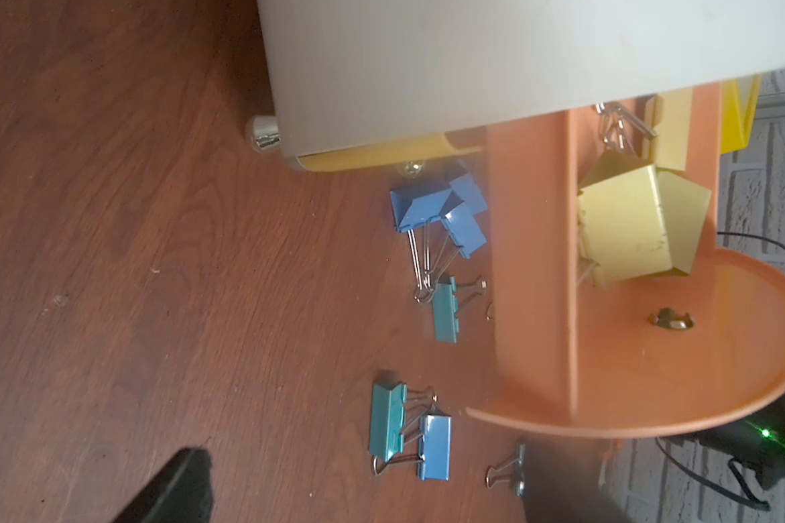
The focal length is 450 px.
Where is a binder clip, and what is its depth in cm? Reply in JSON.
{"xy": [391, 427], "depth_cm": 35.8}
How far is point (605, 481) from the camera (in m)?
0.66
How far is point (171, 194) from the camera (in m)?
0.25
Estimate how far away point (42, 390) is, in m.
0.21
